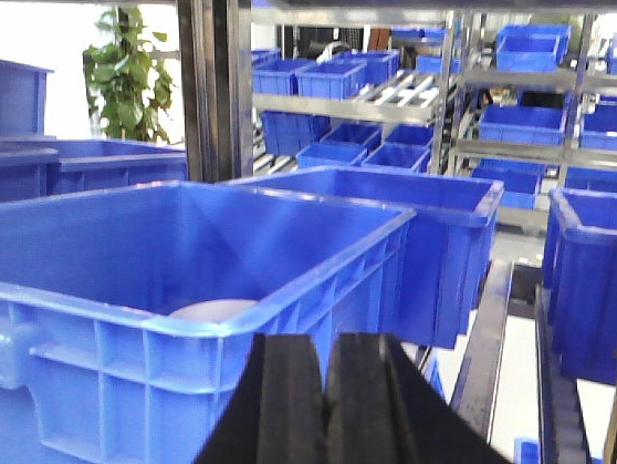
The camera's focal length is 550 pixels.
Does the blue bin located at [180, 277] or the point at [100, 153] sit farther from the camera? Use a full sentence.
Of the blue bin located at [180, 277] and the point at [100, 153], the one with the larger depth is the point at [100, 153].

Range to the point at [615, 299]? (in centimeters) Tell me briefly.
The point at [615, 299] appears at a camera distance of 57cm.

Now find how far the blue bin located at [180, 277] is from the point at [2, 124]. (in centimeters) Use a full sentence.
In the real scene, the point at [2, 124] and the blue bin located at [180, 277] are separated by 74cm, point to point.

Order the point at [230, 136] and the point at [91, 360] by distance to the camera: which is closest? Use a full sentence.
When the point at [230, 136] and the point at [91, 360] are compared by distance to the camera, the closer is the point at [91, 360].

From the camera's viewpoint, is the point at [43, 413] closer in than the point at [192, 328]? Return a boolean.
False

Tell me how far it is between the point at [100, 153] and the point at [615, 299]. (in centimeters) Tell me briefly.
Straight-line distance, the point at [100, 153] to the point at [615, 299]: 91cm.

What's the camera's distance to the point at [2, 124]? (in centimeters) Use a full sentence.
The z-distance from the camera to the point at [2, 124] is 116cm.

Compute the norm of the vector from the point at [43, 413] to the point at [192, 328]. (in centimeters) Use a full sentence.
The actual distance between the point at [43, 413] and the point at [192, 328] is close to 10cm.

